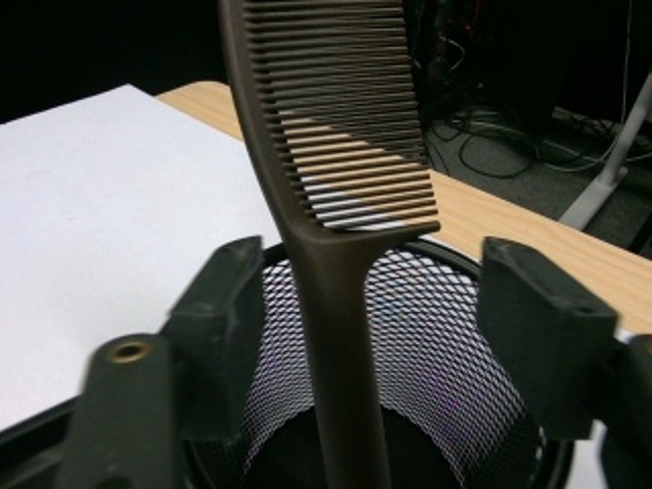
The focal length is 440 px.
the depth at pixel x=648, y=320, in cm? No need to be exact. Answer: 25cm
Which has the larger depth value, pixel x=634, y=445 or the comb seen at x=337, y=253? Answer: the comb seen at x=337, y=253
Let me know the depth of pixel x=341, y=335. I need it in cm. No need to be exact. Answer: 9cm
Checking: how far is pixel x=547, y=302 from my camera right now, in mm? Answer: 70mm
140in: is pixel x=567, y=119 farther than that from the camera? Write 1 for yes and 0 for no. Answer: 0
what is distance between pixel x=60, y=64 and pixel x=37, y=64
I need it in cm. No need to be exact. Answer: 5cm
